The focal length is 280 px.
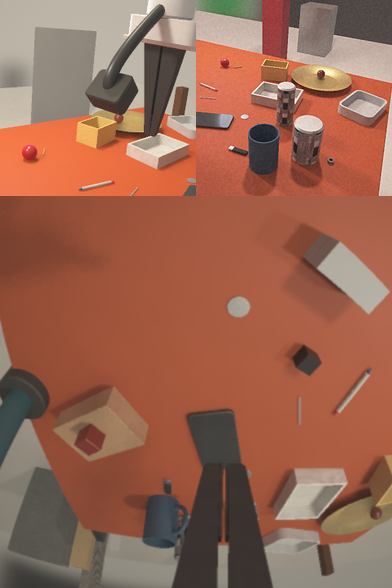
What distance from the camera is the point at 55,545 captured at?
69.80 inches

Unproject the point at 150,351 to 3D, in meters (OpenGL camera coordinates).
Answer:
(-0.056, 0.050, -0.339)

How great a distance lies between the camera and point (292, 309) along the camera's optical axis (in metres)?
0.29

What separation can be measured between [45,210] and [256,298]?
0.819 feet

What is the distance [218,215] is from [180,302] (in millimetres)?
102

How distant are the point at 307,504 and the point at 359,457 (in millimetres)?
192

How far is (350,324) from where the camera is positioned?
29.3 centimetres

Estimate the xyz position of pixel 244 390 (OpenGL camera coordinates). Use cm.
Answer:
(6.4, 0.2, -37.2)

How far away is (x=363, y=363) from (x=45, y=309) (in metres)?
0.41

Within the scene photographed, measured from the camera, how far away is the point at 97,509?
0.65 metres

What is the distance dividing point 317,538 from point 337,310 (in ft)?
2.28

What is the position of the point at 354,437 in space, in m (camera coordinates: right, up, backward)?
(0.271, -0.076, -0.424)

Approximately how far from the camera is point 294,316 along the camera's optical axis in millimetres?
296

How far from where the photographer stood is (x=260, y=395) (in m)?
0.38

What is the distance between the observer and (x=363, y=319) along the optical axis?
0.29 meters

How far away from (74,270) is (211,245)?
14.9 centimetres

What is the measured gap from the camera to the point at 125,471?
51.8 cm

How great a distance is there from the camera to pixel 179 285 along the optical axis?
0.928ft
